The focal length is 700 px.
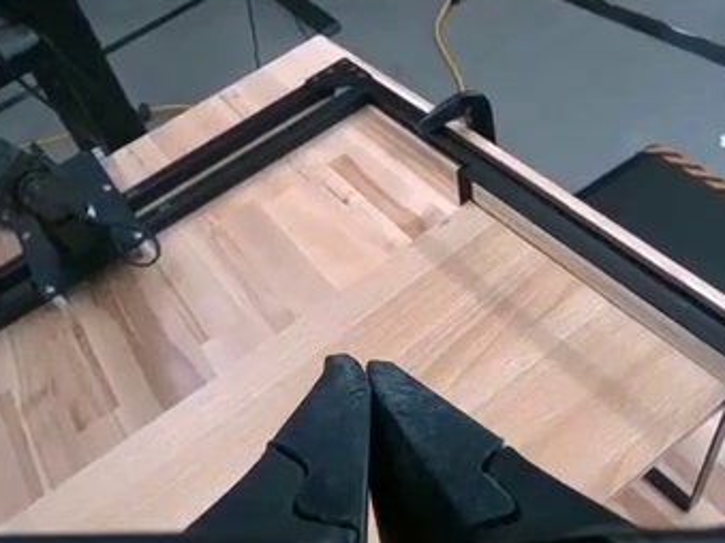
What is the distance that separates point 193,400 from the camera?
419 mm

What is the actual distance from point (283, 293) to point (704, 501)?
375 millimetres

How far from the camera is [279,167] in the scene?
2.544 feet

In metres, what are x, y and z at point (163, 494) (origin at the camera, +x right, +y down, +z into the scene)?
(-0.113, 0.126, 0.381)

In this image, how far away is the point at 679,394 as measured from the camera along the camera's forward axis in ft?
1.20

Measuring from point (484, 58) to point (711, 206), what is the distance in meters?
0.94

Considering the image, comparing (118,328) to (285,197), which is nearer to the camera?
(118,328)

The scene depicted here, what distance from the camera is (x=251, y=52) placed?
2623 millimetres

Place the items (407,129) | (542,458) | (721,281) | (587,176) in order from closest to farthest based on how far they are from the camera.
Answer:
(542,458), (407,129), (721,281), (587,176)

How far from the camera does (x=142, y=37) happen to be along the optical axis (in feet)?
9.44

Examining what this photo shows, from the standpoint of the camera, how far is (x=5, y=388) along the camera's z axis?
0.65 metres

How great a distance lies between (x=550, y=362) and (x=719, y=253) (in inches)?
57.93

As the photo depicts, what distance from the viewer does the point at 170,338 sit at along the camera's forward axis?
64.6 cm

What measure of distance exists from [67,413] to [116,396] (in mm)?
49

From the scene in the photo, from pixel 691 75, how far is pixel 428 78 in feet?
2.60

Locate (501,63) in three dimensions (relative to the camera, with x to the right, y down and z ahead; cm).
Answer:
(45.5, -69.3, 232.4)

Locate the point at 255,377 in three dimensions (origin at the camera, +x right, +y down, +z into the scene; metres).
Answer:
(-0.066, 0.065, 0.420)

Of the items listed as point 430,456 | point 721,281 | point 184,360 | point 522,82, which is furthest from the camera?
point 522,82

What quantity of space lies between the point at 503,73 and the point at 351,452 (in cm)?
235.8

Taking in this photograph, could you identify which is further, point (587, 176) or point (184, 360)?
point (587, 176)

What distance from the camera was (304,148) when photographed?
788mm

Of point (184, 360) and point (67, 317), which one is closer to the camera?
point (184, 360)

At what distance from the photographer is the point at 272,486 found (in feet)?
0.21
